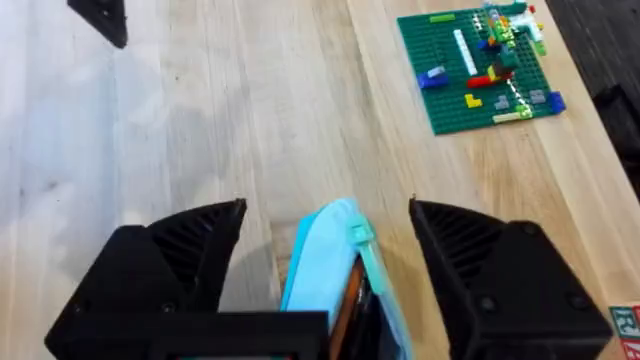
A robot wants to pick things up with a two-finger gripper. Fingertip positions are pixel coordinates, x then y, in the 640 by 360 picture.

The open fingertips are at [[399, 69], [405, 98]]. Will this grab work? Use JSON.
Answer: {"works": false, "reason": "misses"}

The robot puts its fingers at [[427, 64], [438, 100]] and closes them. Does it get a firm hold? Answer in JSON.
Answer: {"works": true}

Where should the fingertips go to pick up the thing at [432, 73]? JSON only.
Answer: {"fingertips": [[427, 67], [437, 96]]}

